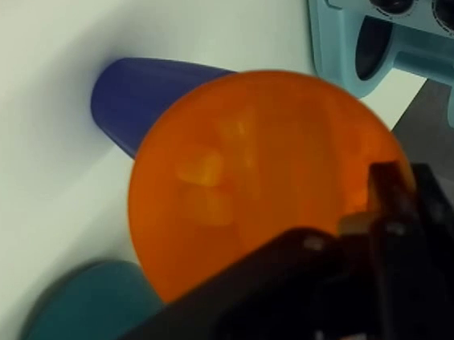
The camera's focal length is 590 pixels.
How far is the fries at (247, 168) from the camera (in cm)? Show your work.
Real size ≈ 8.1 cm
Edges: (128, 217), (377, 115)
Size in pixels = √((377 - 128)² + (217 - 115)²) = 269 px
Depth = focal length × real size / size in pixels = 590 × 8.1 / 269 = 17.8 cm
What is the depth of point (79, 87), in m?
0.347
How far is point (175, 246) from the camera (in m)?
0.174
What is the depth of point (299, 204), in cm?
17.5
